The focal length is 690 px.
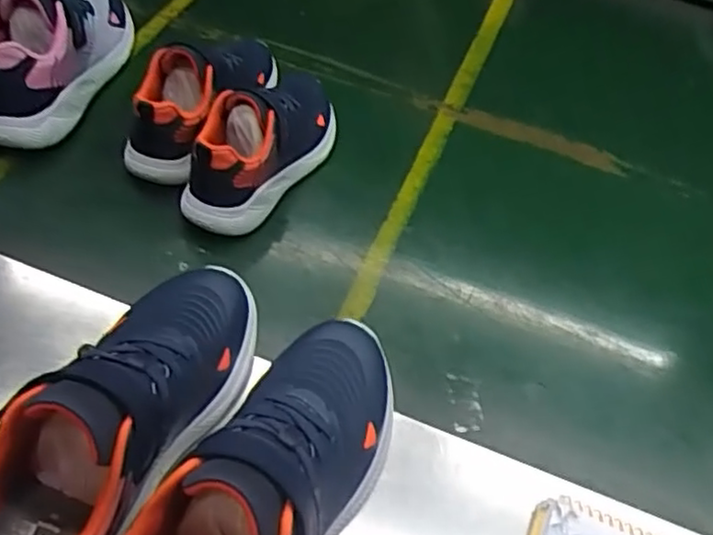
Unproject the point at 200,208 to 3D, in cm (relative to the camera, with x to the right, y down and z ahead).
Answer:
(-13.3, -5.1, 59.1)

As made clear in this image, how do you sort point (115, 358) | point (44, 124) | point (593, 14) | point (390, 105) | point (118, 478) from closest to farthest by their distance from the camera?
point (118, 478)
point (115, 358)
point (44, 124)
point (390, 105)
point (593, 14)

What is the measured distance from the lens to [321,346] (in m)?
0.465

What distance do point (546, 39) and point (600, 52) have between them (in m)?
0.082

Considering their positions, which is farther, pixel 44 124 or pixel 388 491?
pixel 388 491

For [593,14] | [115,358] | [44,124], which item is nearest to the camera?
[115,358]

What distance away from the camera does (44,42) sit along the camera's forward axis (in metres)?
0.637

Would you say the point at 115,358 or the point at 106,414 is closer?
the point at 106,414

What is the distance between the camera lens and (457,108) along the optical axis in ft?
2.489

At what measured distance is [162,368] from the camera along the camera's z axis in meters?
0.412

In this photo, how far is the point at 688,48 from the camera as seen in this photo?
0.980 metres

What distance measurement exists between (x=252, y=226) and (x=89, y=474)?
274 mm

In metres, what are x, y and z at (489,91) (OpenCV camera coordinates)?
(0.221, -0.292, 1.150)

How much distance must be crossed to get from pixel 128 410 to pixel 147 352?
5.8cm

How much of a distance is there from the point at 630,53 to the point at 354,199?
0.586 meters

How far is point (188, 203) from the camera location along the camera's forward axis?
1.955ft

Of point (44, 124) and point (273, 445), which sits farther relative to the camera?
point (44, 124)

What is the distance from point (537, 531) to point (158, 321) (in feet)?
0.927

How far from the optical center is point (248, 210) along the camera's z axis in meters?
0.603

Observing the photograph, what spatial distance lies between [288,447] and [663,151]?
0.910m

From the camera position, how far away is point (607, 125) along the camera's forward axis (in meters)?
1.095

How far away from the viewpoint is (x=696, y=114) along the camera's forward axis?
102.5 cm

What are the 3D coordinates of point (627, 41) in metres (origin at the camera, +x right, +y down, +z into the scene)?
(0.394, -0.329, 1.009)
